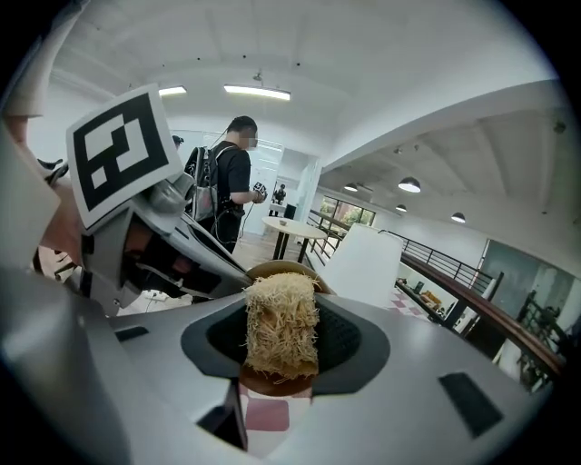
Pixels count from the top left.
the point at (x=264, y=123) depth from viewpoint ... 2.86 m.
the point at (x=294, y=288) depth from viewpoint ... 0.09 m.
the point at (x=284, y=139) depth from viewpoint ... 2.99 m.
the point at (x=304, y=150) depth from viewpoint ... 3.07 m.
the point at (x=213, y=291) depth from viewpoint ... 0.10 m.
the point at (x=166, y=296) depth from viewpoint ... 0.98 m.
